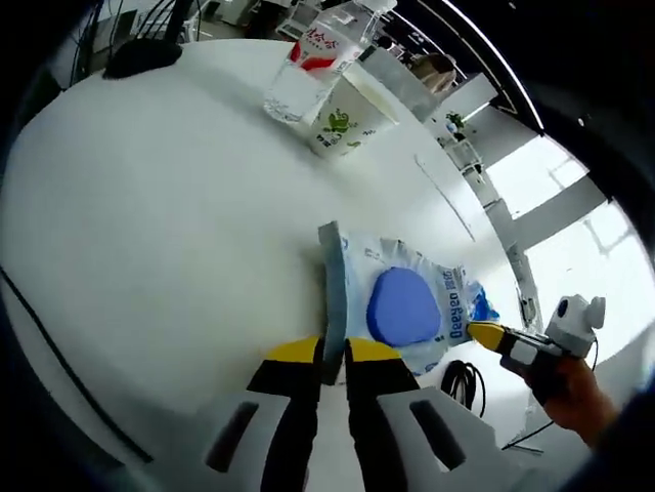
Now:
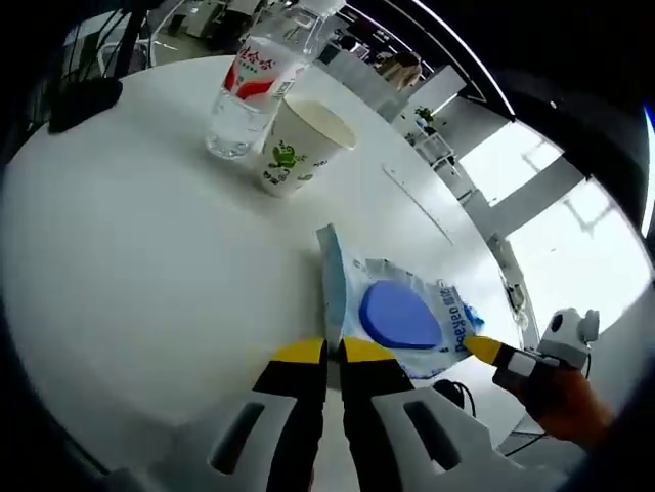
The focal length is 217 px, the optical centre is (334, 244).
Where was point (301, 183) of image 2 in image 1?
[349, 150]
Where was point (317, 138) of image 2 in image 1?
[370, 110]
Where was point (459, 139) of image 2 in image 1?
[487, 149]
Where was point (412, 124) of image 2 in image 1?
[443, 129]
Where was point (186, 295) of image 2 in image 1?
[239, 221]
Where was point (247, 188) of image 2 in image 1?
[299, 148]
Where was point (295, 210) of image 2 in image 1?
[340, 174]
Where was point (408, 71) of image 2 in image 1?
[444, 77]
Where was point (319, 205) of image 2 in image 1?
[360, 175]
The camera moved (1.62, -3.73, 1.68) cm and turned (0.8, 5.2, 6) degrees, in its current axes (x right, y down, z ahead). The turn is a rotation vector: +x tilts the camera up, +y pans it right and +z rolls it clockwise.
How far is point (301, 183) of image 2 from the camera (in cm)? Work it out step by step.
In image 1: (349, 150)
Lens distortion: too large to triangulate
Depth ≈ 18.7 cm
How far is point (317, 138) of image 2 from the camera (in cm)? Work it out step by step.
In image 1: (370, 110)
Lens distortion: too large to triangulate
Depth ≈ 14.2 cm
